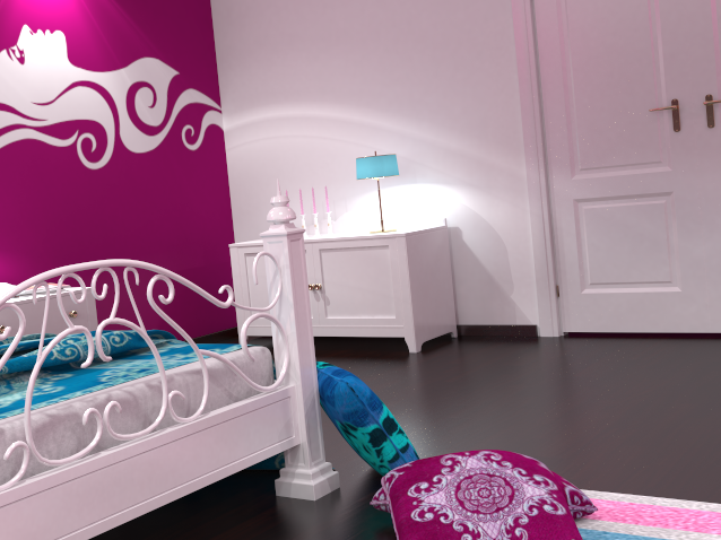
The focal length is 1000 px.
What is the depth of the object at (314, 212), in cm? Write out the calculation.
Edge pixels: (312, 188), (317, 235)
Real span ≈ 27.3 cm
Apparent span = √((317 - 312)² + (235 - 188)²) = 47 px
Distance from the camera = focal length · real span / apparent span = 1000 · 27.3 / 47 = 580.9 cm
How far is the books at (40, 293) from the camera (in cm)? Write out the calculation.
Edge pixels: (16, 297), (69, 290)
Real span ≈ 25.4 cm
Apparent span = √((69 - 16)² + (297 - 290)²) = 53 px
Distance from the camera = focal length · real span / apparent span = 1000 · 25.4 / 53 = 479.2 cm
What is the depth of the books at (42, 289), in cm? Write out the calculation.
Edge pixels: (19, 292), (73, 290)
Real span ≈ 25.6 cm
Apparent span = √((73 - 19)² + (292 - 290)²) = 54 px
Distance from the camera = focal length · real span / apparent span = 1000 · 25.6 / 54 = 474.1 cm
